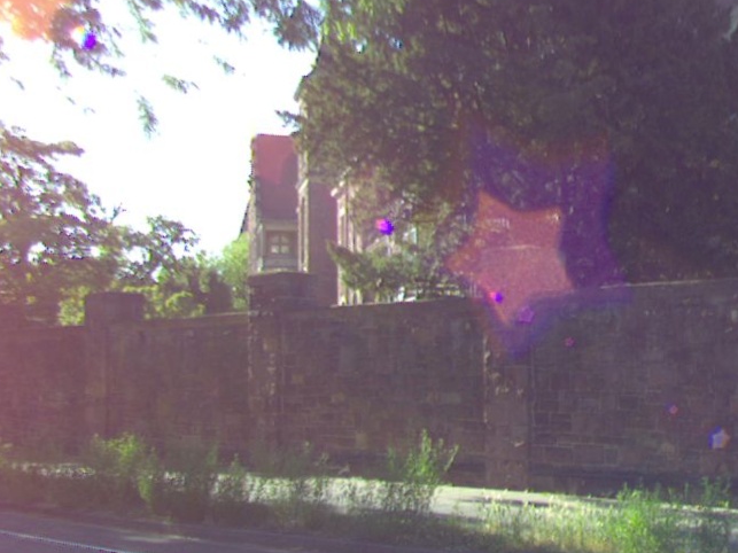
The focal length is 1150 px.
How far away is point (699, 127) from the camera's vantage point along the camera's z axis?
1628 centimetres

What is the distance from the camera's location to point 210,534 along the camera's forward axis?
1140cm

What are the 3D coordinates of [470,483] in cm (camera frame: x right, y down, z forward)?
(121, 241, 1365)

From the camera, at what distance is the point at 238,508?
11466 mm

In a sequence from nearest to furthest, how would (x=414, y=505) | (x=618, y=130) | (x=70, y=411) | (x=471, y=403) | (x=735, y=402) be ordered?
(x=414, y=505) → (x=735, y=402) → (x=471, y=403) → (x=618, y=130) → (x=70, y=411)

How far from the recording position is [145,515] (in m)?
12.5

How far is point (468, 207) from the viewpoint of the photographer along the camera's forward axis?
23.0 meters

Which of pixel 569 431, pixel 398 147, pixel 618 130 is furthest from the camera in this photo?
pixel 398 147

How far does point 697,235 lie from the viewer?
17806 millimetres

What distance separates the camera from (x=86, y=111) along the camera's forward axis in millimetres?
22061

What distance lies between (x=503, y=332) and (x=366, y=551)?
4292 mm

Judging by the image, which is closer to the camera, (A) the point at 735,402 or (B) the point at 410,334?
(A) the point at 735,402

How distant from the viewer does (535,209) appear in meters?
20.5

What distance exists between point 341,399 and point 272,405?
1439mm

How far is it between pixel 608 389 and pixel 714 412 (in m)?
1.38

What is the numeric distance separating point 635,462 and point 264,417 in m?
6.56

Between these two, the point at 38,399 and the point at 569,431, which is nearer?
the point at 569,431

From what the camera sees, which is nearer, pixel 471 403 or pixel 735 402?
pixel 735 402

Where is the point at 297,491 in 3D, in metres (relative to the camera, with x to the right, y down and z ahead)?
(-0.67, 2.07, 11.57)

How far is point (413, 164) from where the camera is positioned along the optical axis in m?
19.3

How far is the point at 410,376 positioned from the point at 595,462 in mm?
3183

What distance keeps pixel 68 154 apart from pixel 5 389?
25976mm

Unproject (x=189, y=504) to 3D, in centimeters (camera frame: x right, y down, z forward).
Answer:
(-175, 226, 1208)
